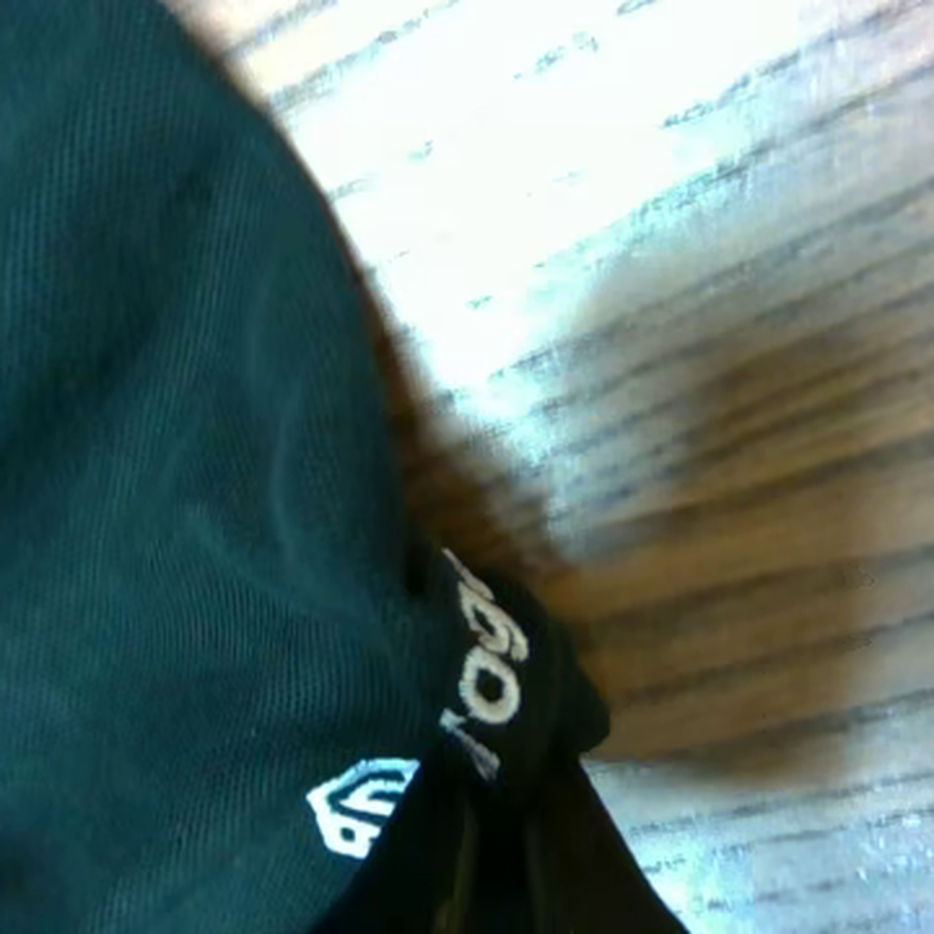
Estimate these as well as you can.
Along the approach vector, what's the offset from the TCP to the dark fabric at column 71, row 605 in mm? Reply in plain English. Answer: About 20 mm, forward only.
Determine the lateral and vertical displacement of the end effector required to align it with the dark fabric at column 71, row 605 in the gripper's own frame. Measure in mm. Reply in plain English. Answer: Needs 56 mm to the left and 9 mm up to point at the dark fabric at column 71, row 605.
